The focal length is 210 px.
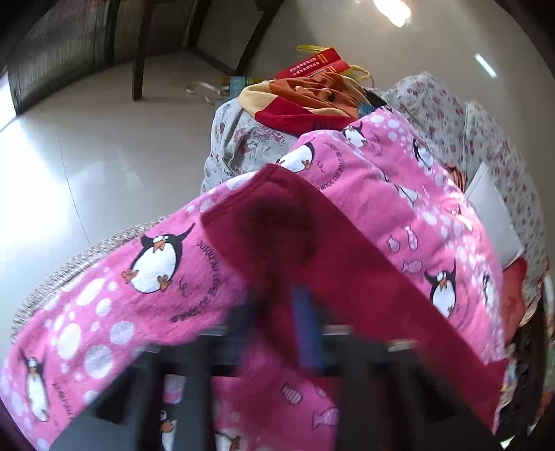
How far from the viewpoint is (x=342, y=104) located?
38.3 cm

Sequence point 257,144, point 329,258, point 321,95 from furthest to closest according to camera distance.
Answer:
point 321,95 → point 257,144 → point 329,258

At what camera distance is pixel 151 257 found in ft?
0.39

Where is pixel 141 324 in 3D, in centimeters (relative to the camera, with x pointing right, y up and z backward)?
(-7.6, -5.1, -9.5)

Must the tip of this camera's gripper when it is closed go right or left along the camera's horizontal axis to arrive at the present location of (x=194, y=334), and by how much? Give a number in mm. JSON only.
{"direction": "left", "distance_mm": 46}

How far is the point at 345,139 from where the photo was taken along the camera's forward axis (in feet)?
0.68

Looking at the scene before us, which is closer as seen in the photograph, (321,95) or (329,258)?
(329,258)

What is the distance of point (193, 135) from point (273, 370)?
0.94m

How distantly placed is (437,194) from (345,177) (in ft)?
0.59

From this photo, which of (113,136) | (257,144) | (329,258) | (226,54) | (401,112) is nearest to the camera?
(329,258)

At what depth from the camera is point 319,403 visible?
93mm

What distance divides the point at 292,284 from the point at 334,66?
1.04 meters

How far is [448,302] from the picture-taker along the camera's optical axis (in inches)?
5.50

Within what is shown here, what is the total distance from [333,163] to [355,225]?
5.5 centimetres

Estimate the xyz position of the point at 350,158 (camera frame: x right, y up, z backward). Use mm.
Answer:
(66, 67, -172)

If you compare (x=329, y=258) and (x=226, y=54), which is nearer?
(x=329, y=258)

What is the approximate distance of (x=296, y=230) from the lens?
5.64 inches

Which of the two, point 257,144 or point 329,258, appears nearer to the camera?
point 329,258

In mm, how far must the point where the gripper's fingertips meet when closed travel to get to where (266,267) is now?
15

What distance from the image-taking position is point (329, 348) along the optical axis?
6.8cm

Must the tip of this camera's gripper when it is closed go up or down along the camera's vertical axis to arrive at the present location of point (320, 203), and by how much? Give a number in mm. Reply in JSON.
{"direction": "up", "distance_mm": 56}

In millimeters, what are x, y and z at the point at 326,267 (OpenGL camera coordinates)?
(34, -23, -138)

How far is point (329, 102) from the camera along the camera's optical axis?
0.37 meters

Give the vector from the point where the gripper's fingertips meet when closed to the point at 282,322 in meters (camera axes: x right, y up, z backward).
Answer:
(0.004, -0.018, 0.013)

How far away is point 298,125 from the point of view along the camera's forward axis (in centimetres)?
26.1

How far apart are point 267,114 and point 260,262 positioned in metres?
0.23

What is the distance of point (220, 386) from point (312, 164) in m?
0.17
